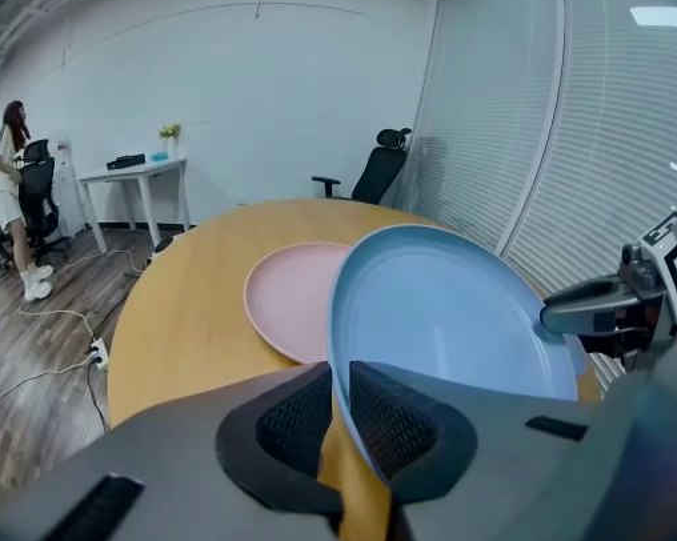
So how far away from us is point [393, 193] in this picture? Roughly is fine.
Close to 174 cm.
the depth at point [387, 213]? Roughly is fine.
I'd estimate 76 cm.
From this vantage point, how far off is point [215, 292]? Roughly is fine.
Approximately 28 cm.
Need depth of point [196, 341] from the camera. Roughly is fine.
Approximately 21 cm.
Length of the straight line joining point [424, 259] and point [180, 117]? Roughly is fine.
Looks like 232 cm.
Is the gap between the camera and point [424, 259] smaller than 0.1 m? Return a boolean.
False
